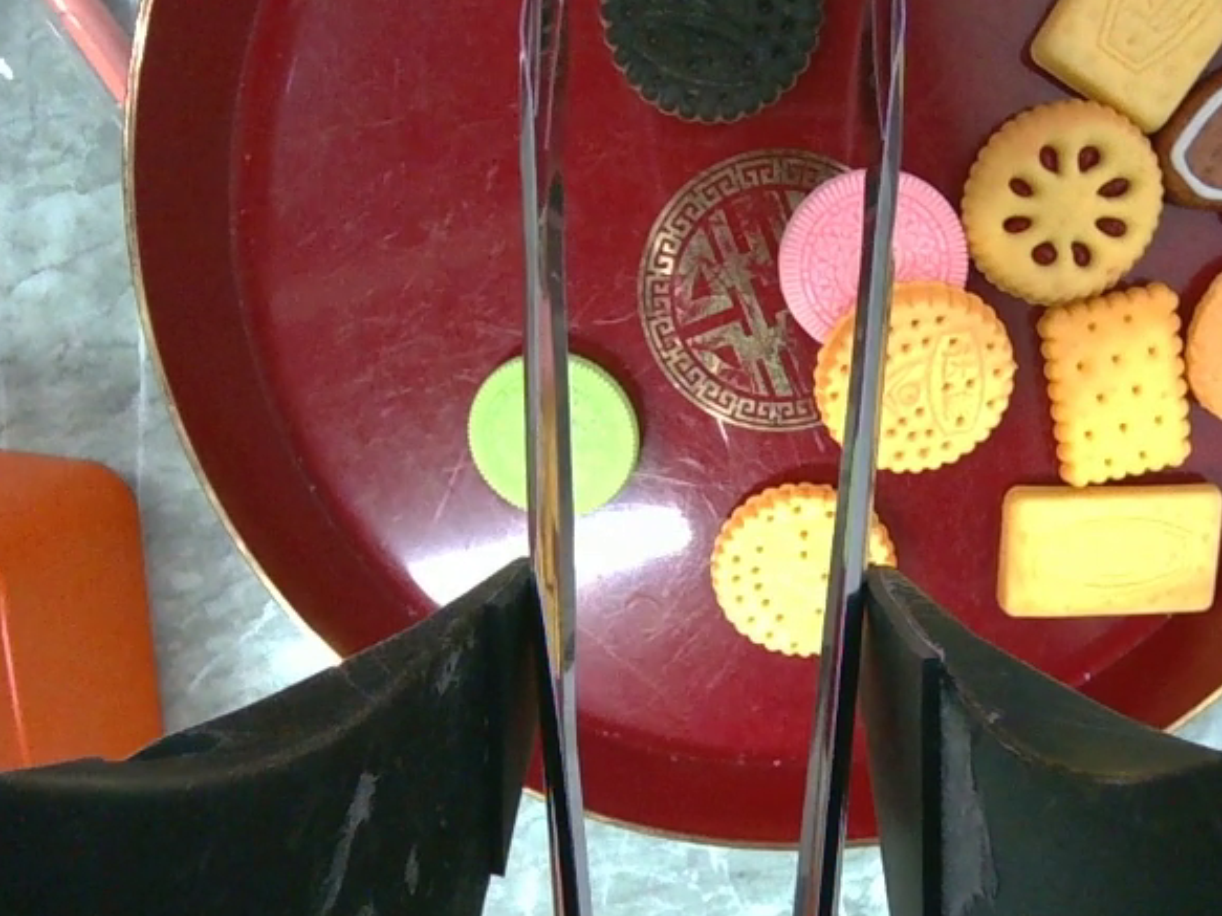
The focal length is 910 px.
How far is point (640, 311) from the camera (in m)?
0.231
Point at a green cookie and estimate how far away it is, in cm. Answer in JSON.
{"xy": [602, 418], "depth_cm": 23.2}
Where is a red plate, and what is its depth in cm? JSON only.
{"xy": [325, 156], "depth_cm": 22.3}
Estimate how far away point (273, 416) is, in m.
0.243
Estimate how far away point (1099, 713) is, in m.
0.085
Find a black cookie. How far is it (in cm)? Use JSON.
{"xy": [713, 28], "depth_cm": 20.4}
